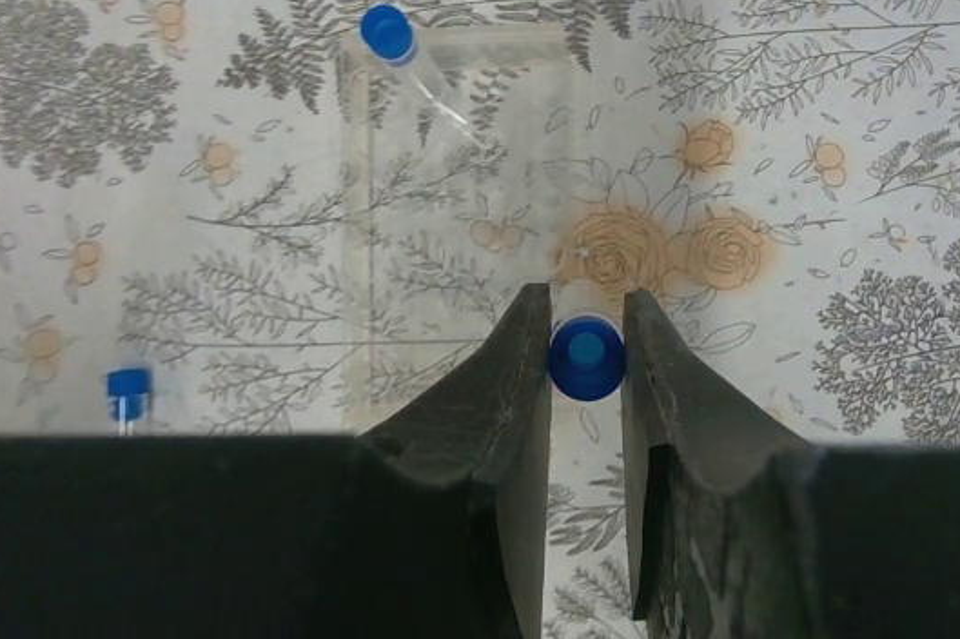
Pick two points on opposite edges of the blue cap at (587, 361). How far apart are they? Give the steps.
Real size ≈ 1.4 cm
Edge pixels: (587, 316), (587, 400)
Apparent size = 400 - 316 = 84 px
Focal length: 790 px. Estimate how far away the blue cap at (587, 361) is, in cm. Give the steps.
Distance from the camera = focal length · real size / apparent size = 790 · 1.4 / 84 = 13.2 cm
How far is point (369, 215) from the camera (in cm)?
29.0
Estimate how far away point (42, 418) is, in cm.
28.6
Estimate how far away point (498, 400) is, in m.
0.089
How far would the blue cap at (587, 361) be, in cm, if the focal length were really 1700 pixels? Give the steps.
Distance from the camera = focal length · real size / apparent size = 1700 · 1.4 / 84 = 28.3 cm
